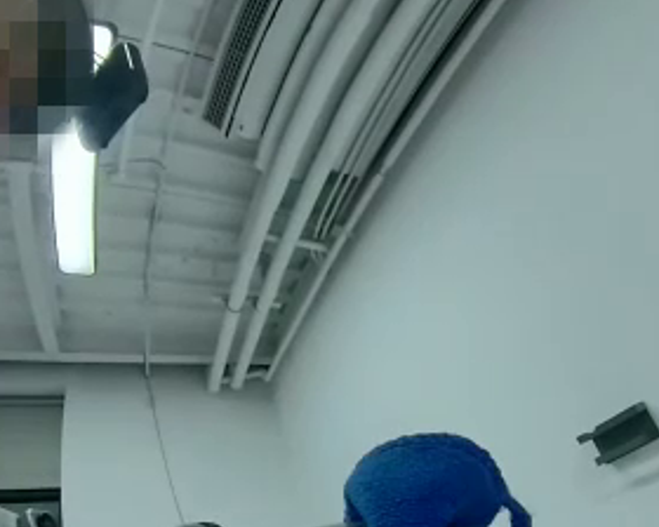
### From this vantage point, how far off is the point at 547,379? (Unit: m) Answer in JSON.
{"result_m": 0.847}

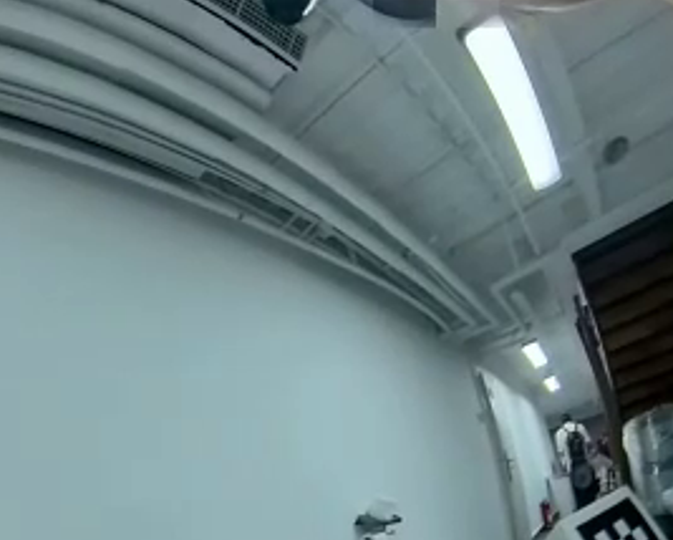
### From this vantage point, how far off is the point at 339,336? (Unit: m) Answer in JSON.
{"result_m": 2.232}

